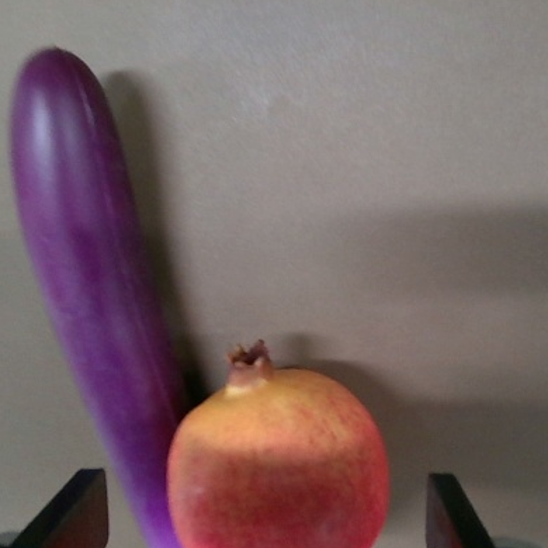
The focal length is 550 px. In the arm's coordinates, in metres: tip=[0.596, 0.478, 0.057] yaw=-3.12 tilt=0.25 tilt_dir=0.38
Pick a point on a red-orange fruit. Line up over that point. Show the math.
Red-orange fruit: pixel (276, 489)
Where the gripper would land: (271, 485)
Gap right in the image ≈ 0.003 m
Gap up in the image ≈ 0.001 m
Image right, in the arm's axes = (cos(yaw), sin(yaw)) = (cos(-3.12), sin(-3.12)) = (-1.000, -0.022)
Image up, in the arm's axes = (-sin(yaw), cos(yaw)) = (0.022, -1.000)
Move = gap right * image right + gap up * image up = 0.003 * (-1.000, -0.022) + 0.001 * (0.022, -1.000) = (-0.003, -0.001) m
New position = tip + move = (0.596, 0.478) + (-0.003, -0.001) = (0.593, 0.477) m
Length of the move = sqrt((-0.003)^2 + (-0.001)^2) = 0.003 m
Lined up before the move (within 0.02 m)? 0.003 < 0.02, so yes
